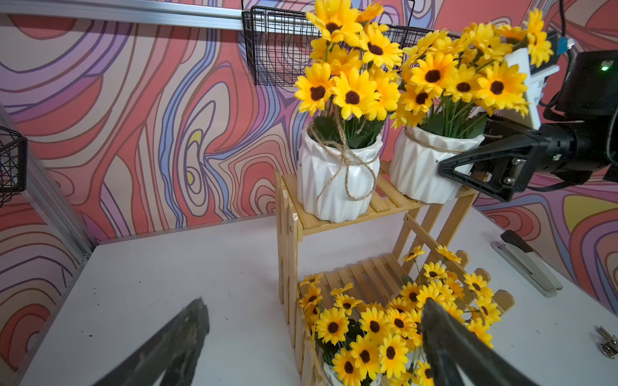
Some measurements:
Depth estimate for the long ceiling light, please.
Not in the image.
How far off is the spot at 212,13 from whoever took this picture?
38.1 centimeters.
